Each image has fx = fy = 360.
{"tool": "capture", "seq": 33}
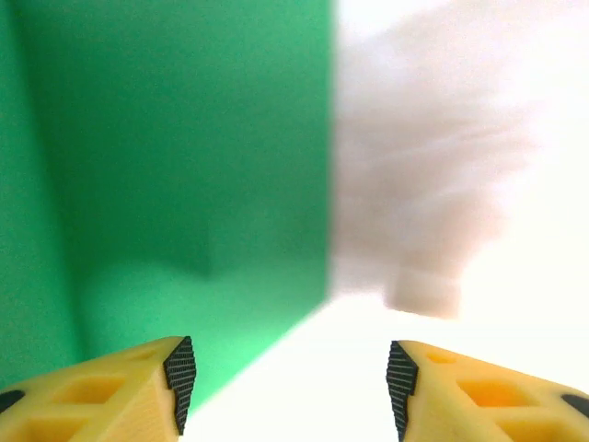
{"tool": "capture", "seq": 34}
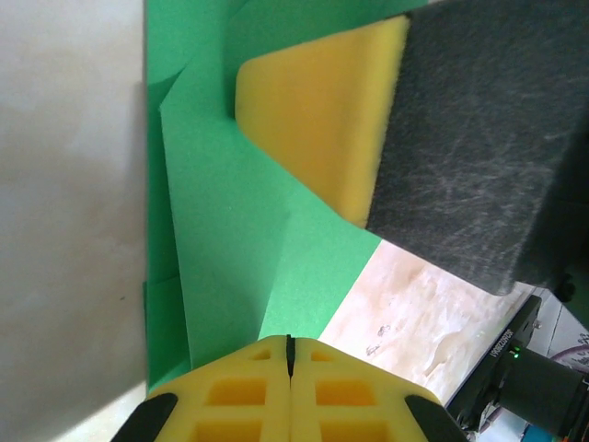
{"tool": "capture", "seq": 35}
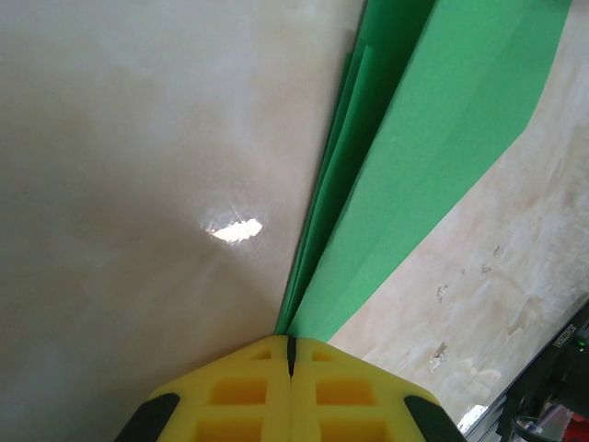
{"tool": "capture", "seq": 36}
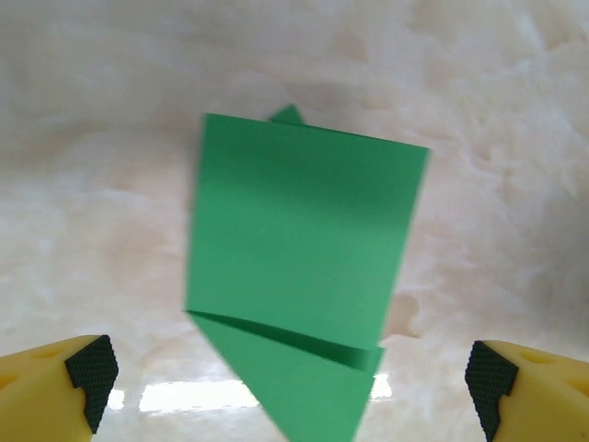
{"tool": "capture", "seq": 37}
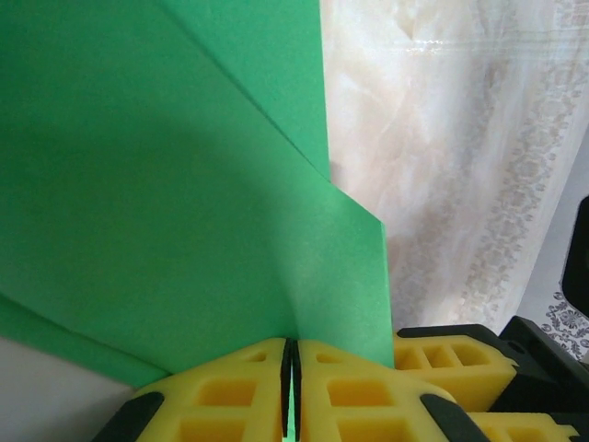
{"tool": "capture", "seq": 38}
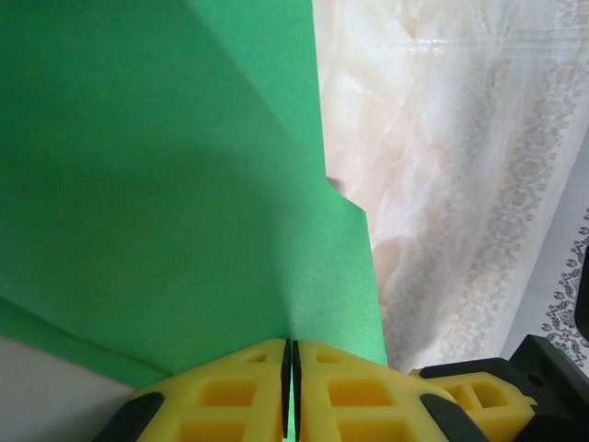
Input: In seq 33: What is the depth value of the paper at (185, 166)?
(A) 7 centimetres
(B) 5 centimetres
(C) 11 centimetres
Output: (C)
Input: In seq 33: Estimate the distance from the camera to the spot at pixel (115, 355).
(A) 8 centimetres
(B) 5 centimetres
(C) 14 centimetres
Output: (A)
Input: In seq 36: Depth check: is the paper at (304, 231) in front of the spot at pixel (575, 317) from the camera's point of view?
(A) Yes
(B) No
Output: (A)
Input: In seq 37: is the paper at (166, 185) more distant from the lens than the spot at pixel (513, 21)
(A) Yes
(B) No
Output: (B)
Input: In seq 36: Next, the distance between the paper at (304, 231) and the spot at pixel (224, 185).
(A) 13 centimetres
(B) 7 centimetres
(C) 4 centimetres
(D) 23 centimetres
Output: (C)
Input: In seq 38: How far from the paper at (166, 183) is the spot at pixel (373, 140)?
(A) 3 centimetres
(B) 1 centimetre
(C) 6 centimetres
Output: (C)
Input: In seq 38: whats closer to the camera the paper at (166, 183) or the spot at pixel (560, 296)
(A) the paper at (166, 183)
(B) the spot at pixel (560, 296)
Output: (A)
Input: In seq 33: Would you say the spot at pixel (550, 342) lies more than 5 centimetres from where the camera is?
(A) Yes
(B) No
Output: (A)
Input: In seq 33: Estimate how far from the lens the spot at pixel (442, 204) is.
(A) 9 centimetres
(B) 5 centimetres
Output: (A)
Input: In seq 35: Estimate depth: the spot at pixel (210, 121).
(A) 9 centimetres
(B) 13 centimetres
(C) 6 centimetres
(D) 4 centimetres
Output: (C)
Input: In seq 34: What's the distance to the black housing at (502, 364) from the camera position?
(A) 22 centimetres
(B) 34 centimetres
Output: (B)
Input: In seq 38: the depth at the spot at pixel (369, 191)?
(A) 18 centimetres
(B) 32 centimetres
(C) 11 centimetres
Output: (C)
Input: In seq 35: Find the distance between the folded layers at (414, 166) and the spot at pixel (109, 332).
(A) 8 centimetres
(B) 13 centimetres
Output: (A)
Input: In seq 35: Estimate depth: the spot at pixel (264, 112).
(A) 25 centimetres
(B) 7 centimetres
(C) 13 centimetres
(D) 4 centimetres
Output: (B)
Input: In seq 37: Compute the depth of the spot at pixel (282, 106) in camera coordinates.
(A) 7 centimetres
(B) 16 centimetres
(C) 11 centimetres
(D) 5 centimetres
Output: (A)
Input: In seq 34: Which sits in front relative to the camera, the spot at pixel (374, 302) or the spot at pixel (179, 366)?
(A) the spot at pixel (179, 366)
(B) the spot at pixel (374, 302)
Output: (A)
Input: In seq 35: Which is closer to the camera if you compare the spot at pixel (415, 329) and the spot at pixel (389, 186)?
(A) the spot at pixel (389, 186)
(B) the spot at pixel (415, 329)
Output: (A)
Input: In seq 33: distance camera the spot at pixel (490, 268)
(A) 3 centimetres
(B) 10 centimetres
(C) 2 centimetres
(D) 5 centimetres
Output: (B)
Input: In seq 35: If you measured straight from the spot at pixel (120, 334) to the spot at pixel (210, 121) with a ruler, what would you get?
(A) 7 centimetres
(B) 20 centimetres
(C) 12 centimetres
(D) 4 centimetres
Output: (D)
